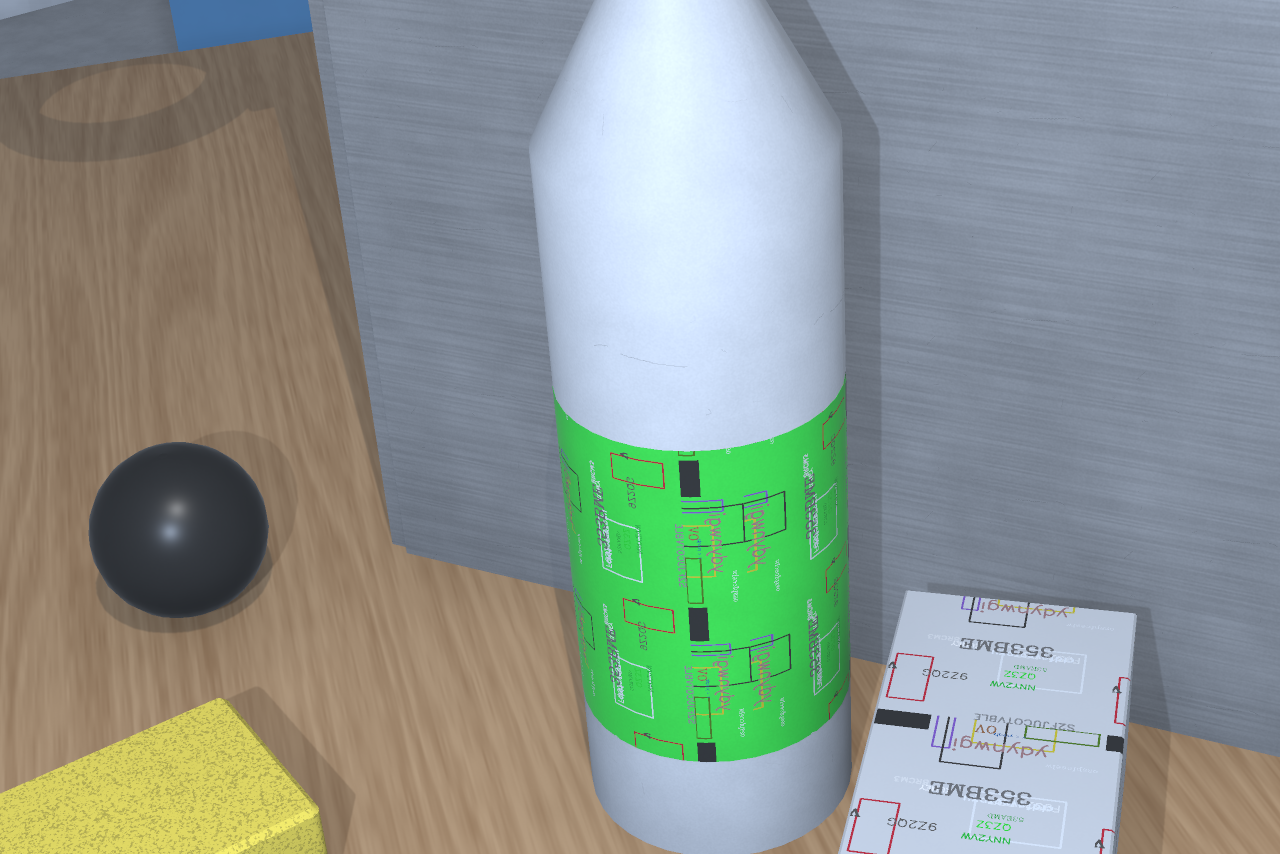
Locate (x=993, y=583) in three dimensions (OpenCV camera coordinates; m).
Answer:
(0.120, 0.053, 0.710)

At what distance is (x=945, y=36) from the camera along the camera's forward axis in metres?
0.616

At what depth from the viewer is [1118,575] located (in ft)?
2.251

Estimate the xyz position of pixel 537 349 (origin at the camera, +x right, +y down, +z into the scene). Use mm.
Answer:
(-37, -28, 746)

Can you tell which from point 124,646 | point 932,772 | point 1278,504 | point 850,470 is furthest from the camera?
point 124,646

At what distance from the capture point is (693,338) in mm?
571

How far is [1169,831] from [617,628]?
19.2cm

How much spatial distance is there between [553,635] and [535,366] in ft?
0.338

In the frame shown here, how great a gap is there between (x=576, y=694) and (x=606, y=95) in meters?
0.266

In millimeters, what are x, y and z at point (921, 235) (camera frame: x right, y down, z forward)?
(88, -60, 653)

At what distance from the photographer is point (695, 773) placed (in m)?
0.655

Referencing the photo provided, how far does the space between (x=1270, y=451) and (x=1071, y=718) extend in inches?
4.12

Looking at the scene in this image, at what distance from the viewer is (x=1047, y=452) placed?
0.674m

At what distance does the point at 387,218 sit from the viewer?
0.745 m

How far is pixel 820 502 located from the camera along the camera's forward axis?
0.619 metres

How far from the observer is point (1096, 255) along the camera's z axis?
630mm

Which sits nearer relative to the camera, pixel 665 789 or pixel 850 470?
pixel 665 789

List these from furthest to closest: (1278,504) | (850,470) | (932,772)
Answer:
(850,470) > (1278,504) > (932,772)

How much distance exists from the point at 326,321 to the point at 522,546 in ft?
0.802

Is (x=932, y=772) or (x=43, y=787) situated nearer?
(x=932, y=772)

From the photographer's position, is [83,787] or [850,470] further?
[850,470]

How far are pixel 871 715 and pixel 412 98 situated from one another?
26.5 centimetres

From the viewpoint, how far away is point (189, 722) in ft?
2.258
